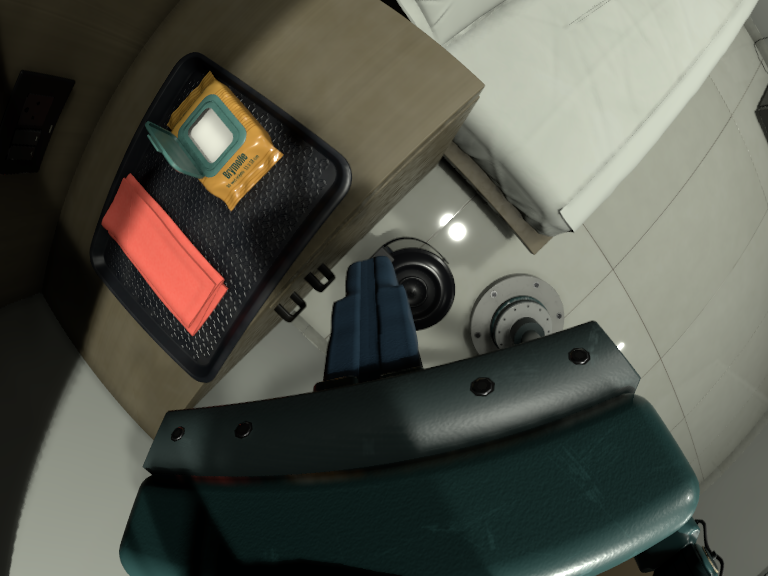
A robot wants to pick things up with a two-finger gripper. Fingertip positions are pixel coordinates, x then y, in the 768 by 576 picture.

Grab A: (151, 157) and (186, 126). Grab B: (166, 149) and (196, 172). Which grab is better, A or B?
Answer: A

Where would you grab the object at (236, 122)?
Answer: [[166, 177], [196, 142]]

